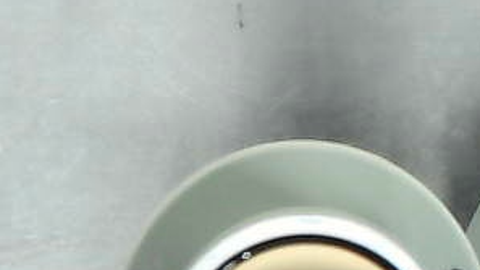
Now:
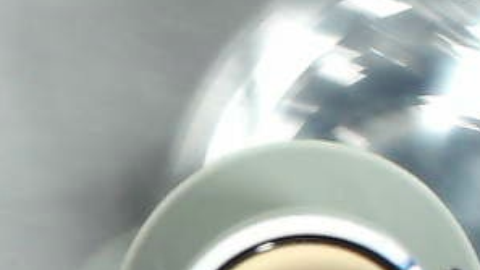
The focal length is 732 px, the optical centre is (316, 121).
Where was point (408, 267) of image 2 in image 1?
moved
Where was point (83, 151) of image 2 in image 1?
hidden
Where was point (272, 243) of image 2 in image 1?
moved
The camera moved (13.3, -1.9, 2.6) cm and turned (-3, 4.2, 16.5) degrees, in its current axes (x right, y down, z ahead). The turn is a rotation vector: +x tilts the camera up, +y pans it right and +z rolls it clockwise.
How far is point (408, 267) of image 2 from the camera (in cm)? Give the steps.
Same point in image 1: it moved, so can't triangulate
Depth by eye ≈ 11.1 cm
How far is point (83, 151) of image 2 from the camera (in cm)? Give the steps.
Same point in image 1: hidden, so can't triangulate
Depth by eye ≈ 40.8 cm
